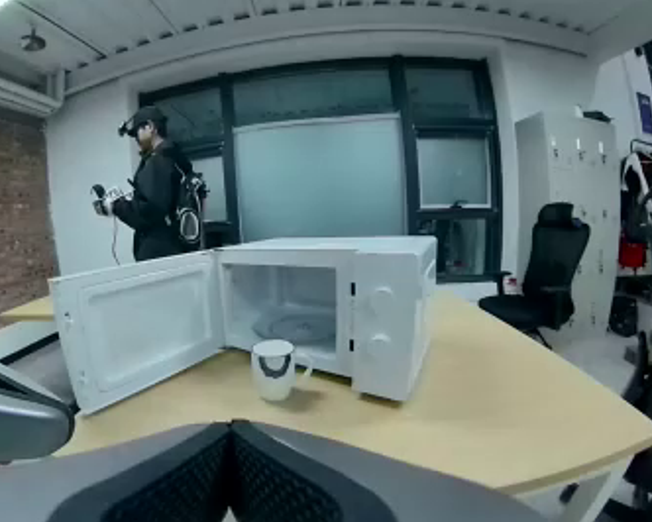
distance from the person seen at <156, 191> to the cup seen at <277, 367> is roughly 117.3 cm
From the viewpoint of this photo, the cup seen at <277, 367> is 46.9 cm away.
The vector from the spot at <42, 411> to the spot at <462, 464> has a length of 45.5 cm.
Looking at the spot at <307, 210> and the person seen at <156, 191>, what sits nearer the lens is the person seen at <156, 191>.
